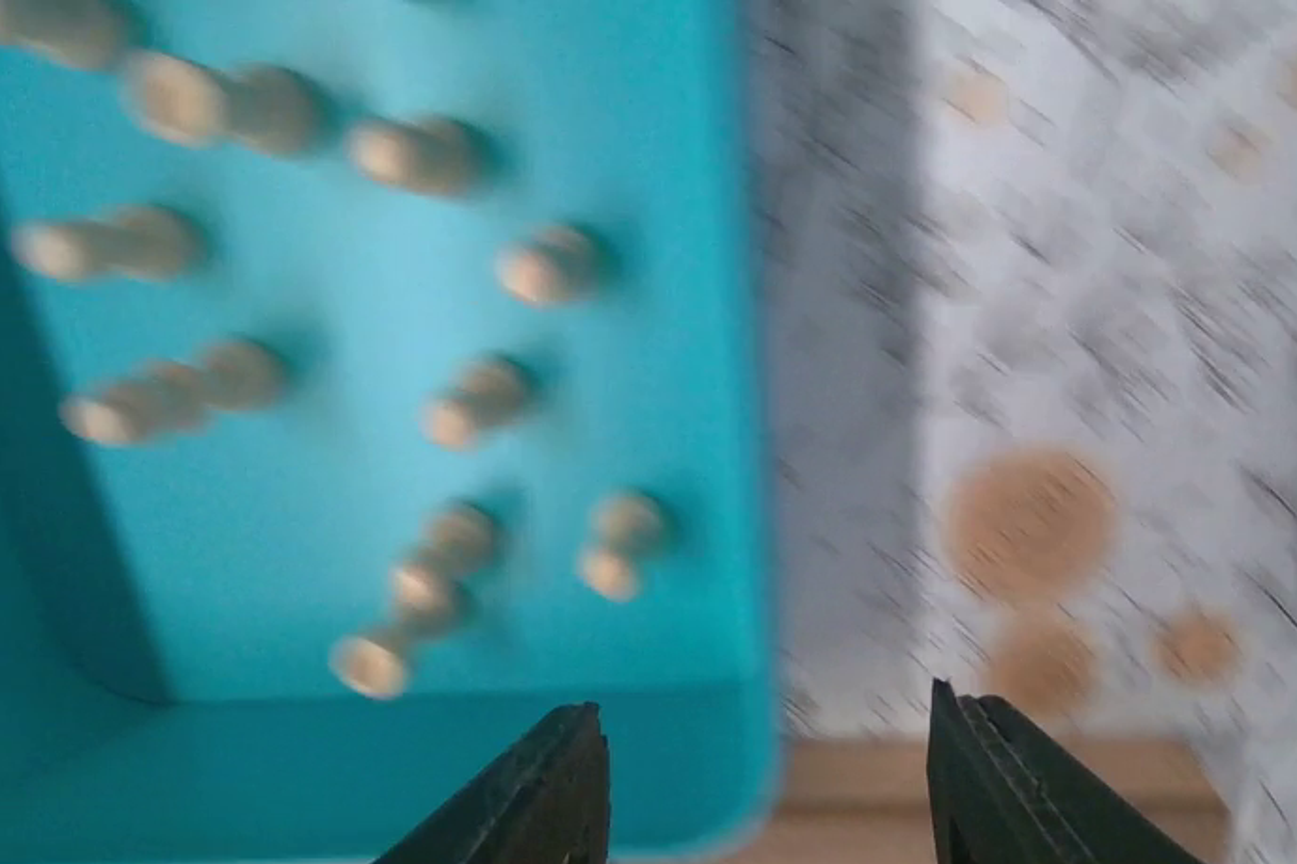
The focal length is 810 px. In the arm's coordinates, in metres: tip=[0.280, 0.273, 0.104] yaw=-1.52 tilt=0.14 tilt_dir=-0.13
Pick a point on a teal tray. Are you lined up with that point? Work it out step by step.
Teal tray: at (179, 560)
Going straight down, the gripper lands at: (778, 483)
Gap right in the picture ≈ -0.147 m
Gap up in the picture ≈ -0.017 m
Picture right, in the arm's axes = (cos(yaw), sin(yaw)) = (cos(-1.52), sin(-1.52)) = (0.051, -0.999)
Picture up, in the arm's axes = (-sin(yaw), cos(yaw)) = (0.999, 0.051)
Move = gap right · picture right + gap up · picture up = -0.147 · (0.051, -0.999) + (-0.017) · (0.999, 0.051) = (-0.024, 0.146) m
Target = tip + move = (0.280, 0.273) + (-0.024, 0.146) = (0.256, 0.419) m
Length of the move = √((-0.024)² + 0.146²) = 0.148 m
Lined up (within 0.02 m)? 0.148 ≥ 0.02, so no
